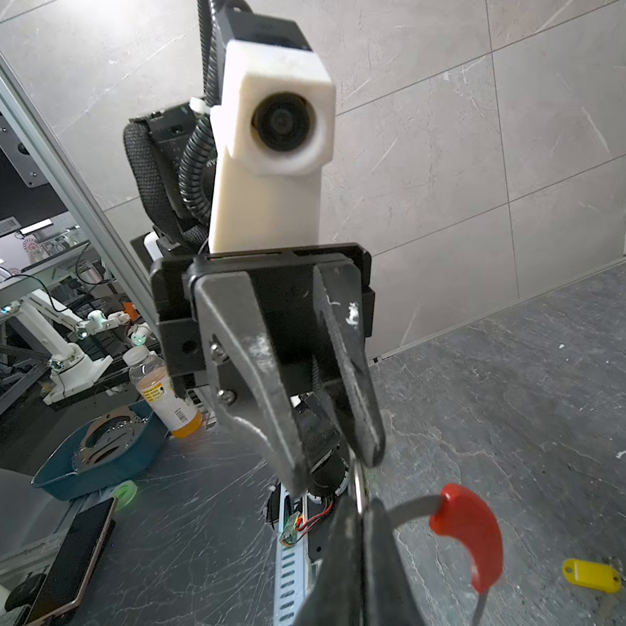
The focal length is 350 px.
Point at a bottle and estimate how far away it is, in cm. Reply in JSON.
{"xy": [179, 416], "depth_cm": 72.3}
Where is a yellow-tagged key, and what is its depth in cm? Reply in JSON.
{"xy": [589, 575], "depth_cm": 34.3}
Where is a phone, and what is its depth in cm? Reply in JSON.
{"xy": [71, 570], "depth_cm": 52.6}
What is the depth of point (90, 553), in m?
0.542
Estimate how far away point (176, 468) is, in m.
0.670
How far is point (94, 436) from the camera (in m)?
0.782
